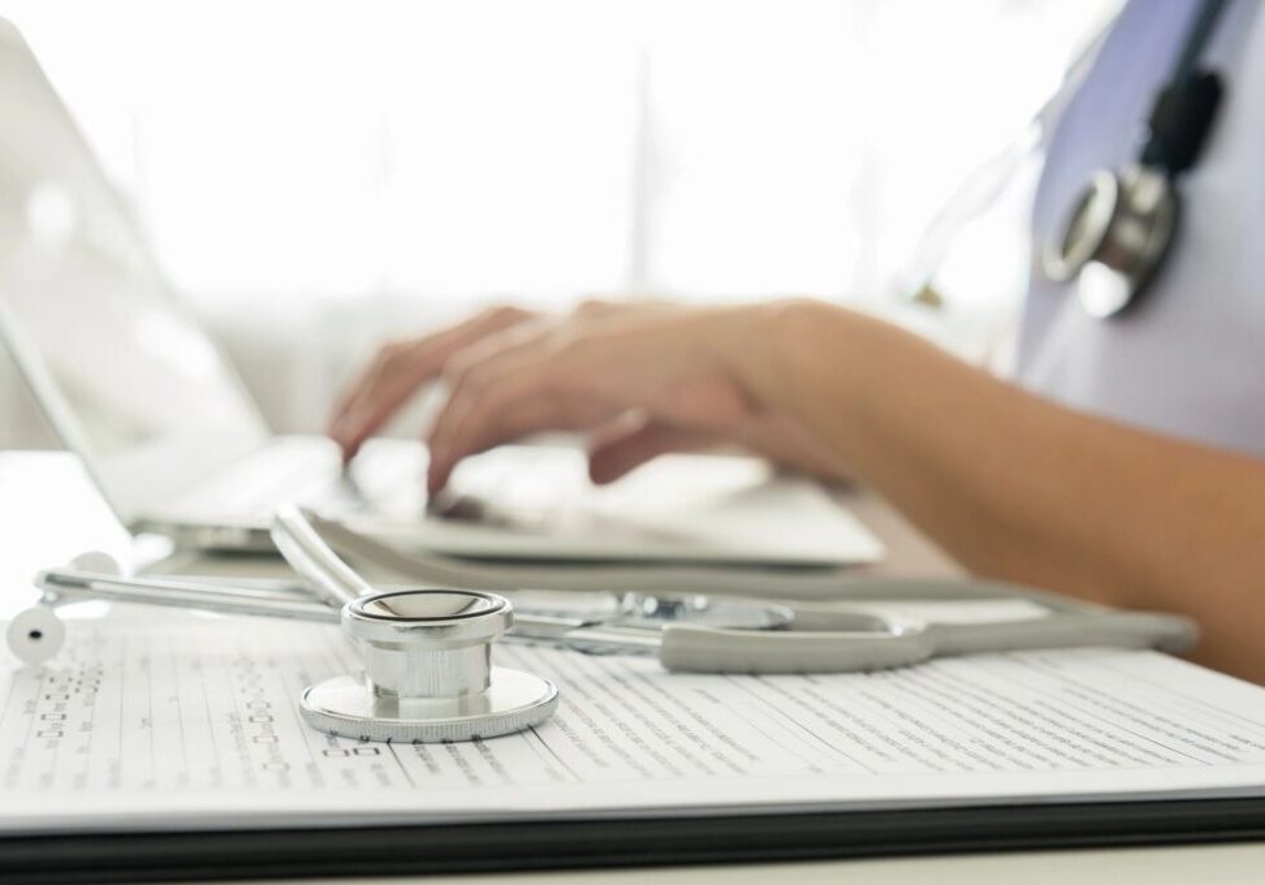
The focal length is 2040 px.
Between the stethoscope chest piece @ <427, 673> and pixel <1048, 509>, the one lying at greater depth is pixel <1048, 509>.
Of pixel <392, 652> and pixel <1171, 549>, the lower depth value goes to pixel <392, 652>.
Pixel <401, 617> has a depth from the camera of 36.4 cm.
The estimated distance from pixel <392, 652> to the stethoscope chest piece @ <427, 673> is 0.7 cm.
